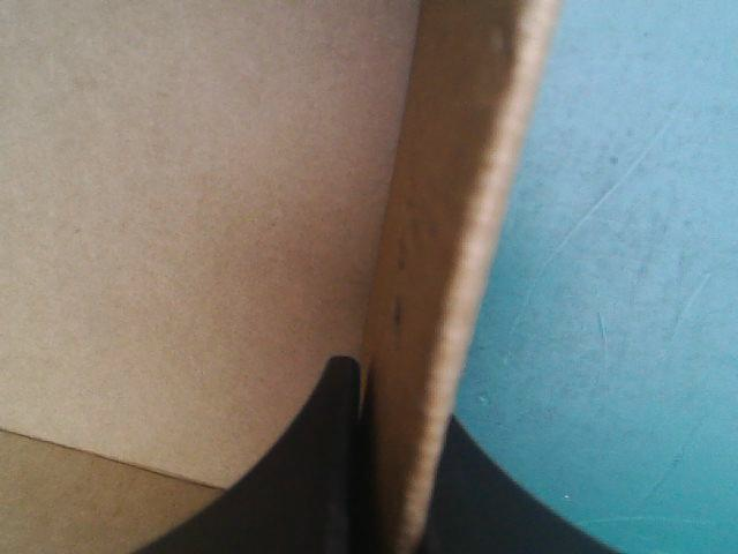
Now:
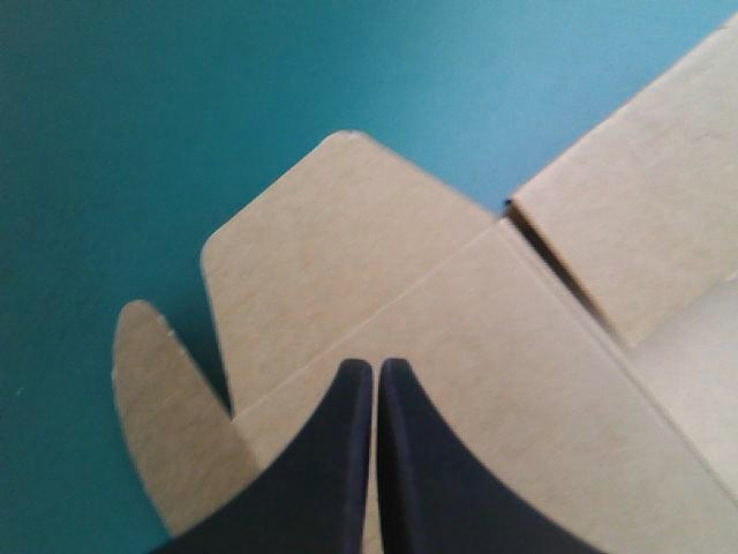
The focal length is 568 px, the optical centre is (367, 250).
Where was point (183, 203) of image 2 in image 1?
out of view
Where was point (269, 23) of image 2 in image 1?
out of view
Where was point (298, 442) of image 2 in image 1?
on the gripper
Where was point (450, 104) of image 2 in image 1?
out of view
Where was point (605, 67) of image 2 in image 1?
out of view
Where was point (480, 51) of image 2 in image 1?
out of view
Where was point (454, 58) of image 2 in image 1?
out of view
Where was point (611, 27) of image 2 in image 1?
out of view
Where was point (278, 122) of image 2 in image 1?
out of view
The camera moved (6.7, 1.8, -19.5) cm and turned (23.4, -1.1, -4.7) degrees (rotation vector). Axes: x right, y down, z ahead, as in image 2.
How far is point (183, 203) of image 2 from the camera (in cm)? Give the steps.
Same point in image 1: out of view, so can't triangulate
Estimated depth ≈ 41.8 cm
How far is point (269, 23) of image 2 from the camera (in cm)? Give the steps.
Same point in image 1: out of view, so can't triangulate
Estimated depth ≈ 45.3 cm
